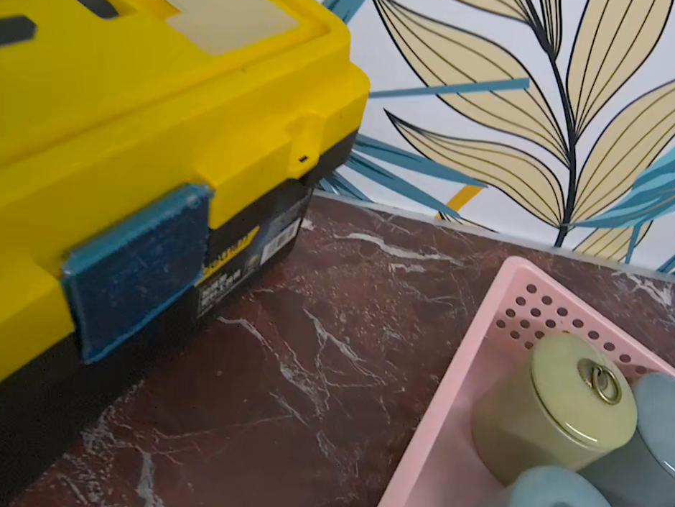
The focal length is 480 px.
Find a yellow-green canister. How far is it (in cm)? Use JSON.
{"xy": [556, 415], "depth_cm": 29.3}
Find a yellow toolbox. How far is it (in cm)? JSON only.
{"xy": [34, 112], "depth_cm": 16.0}
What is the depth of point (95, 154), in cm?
15.6
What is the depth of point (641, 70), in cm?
43.7
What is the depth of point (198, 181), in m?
0.201
